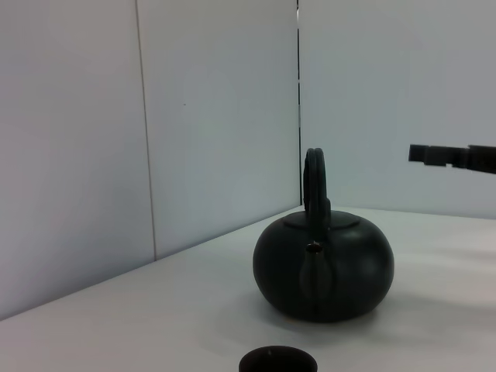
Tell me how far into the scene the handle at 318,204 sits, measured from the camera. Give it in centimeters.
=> Approx. 42.5 centimeters.
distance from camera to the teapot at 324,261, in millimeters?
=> Approx. 394 millimeters.
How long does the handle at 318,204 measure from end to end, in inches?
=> Approx. 3.3 inches.
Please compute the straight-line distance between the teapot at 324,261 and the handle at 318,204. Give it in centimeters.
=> Approx. 5.6 centimeters.
